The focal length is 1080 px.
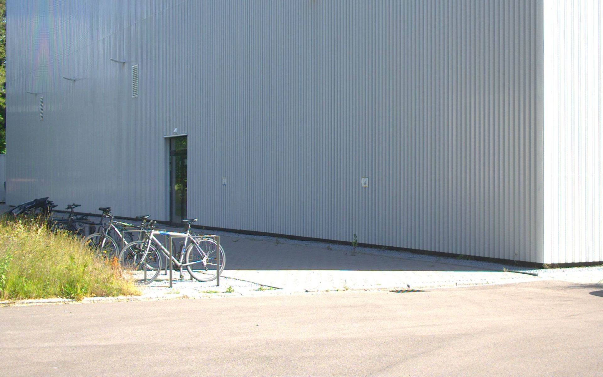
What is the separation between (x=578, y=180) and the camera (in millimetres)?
18346

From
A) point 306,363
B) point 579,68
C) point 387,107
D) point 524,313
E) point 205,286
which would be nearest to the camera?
point 306,363

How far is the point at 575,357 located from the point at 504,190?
396 inches

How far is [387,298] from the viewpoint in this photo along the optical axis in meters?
14.5

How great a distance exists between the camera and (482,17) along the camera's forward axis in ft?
65.4

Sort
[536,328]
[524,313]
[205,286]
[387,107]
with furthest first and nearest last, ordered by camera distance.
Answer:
1. [387,107]
2. [205,286]
3. [524,313]
4. [536,328]

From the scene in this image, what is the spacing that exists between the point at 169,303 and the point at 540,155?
762 cm

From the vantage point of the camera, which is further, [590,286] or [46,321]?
[590,286]

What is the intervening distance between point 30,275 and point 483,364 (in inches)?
283

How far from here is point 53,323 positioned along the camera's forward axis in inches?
452

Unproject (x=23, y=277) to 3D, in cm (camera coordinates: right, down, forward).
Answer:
(-357, 119, 1392)

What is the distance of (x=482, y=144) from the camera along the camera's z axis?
65.3 feet

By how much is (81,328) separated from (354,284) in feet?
19.7

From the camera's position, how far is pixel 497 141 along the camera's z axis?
19.5 m

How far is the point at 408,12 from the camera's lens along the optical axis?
22.3 meters

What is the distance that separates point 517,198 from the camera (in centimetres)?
1899

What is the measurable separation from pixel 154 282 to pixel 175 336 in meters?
6.06

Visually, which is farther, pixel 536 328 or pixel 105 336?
pixel 536 328

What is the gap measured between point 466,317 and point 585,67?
7.66 m

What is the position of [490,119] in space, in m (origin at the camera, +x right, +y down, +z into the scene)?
(3.51, -1.18, 19.74)

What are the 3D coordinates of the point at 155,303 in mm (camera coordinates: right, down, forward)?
(-1861, 1525, 13900)

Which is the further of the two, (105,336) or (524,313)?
(524,313)

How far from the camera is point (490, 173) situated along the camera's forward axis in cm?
1978
